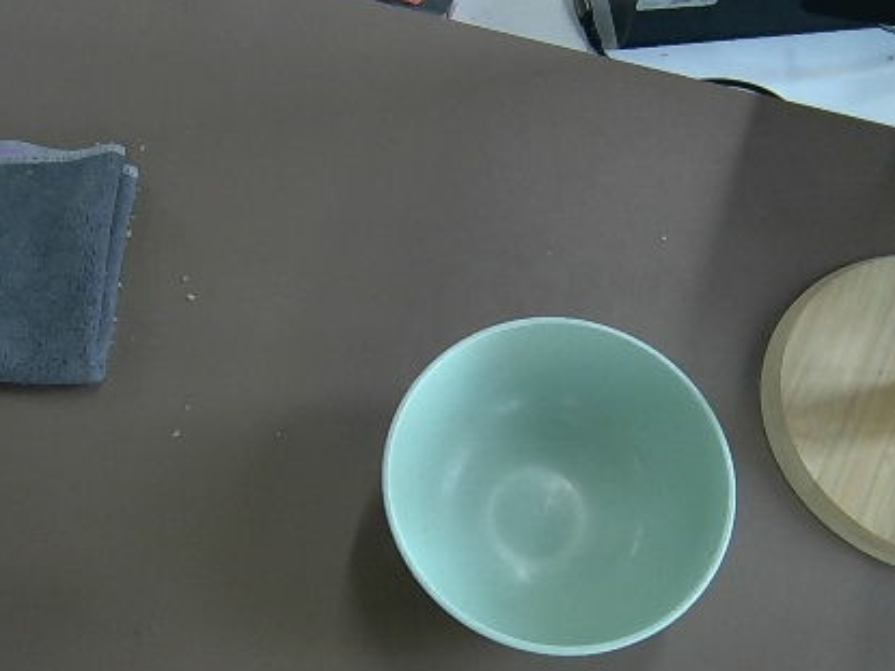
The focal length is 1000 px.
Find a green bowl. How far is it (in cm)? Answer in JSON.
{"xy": [557, 464], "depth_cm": 43.0}
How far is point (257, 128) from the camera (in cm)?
50.4
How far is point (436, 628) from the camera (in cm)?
42.0
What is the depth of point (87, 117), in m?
0.507
